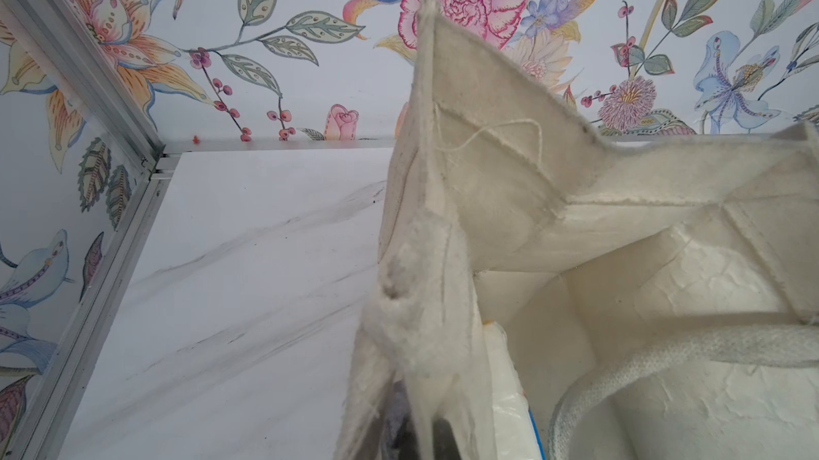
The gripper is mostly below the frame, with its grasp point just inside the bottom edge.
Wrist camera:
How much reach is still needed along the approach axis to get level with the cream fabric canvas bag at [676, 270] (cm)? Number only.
9.1
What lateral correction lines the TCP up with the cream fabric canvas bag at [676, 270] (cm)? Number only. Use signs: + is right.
+12.7
